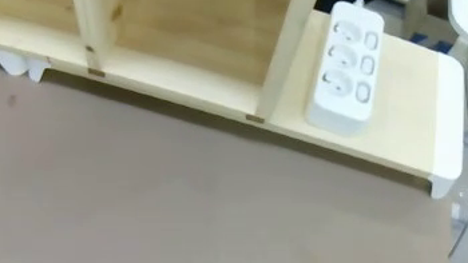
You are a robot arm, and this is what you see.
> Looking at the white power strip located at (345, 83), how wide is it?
2.7 in
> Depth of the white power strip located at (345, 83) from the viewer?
21.4 in
